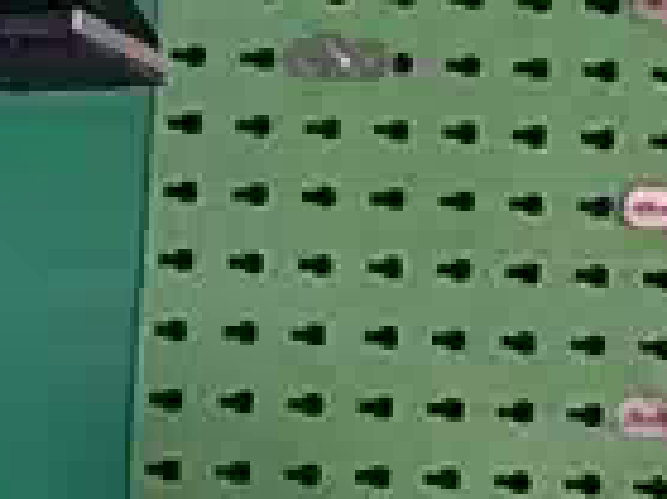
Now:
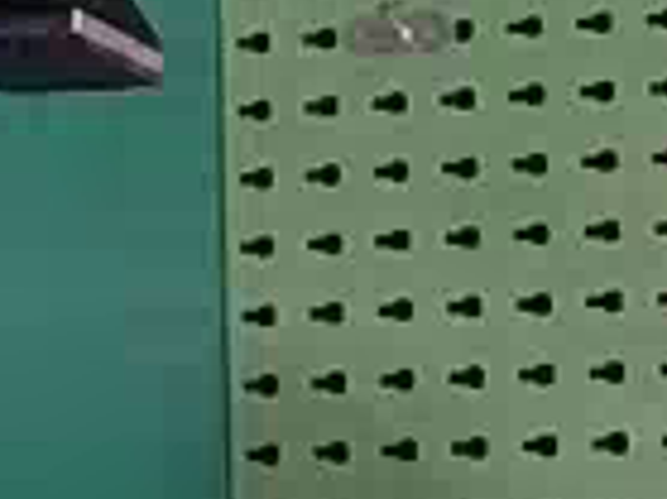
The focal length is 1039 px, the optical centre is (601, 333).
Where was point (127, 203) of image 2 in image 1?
[42, 212]
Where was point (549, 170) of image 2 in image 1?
[476, 208]
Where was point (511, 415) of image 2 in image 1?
[416, 447]
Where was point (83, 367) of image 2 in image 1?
out of view
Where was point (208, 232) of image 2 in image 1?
[126, 242]
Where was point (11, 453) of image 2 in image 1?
out of view
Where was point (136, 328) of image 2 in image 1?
[42, 338]
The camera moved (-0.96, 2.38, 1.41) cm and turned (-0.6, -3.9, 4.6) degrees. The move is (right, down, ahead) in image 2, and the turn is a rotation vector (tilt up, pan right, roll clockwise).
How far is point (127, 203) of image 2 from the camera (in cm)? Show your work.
In image 1: (42, 212)
Lens distortion: small
Corrected for the turn = (42, 212) rotated by (0.6, 3.9, -4.6) degrees = (122, 246)
Parallax in y = 246 − 203 = 43 px
Pixels from centre = 246 − 333 = -87 px
Depth = (focal length × move down − pixels from centre × move ahead) / parallax = (1039 × 2.38 − (-87) × 1.41) / 43 = (2472.82 − (-122.67)) / 43 = 2595.49 / 43 = 60.4 cm
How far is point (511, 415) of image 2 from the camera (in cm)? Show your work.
In image 1: (416, 447)
Lens distortion: small
Corrected for the turn = (416, 447) rotated by (0.6, 3.9, -4.6) degrees = (497, 446)
Parallax in y = 446 − 415 = 31 px
Pixels from centre = 446 − 333 = 113 px
Depth = (focal length × move down − pixels from centre × move ahead) / parallax = (1039 × 2.38 − 113 × 1.41) / 31 = (2472.82 − 159.33) / 31 = 2313.49 / 31 = 74.6 cm
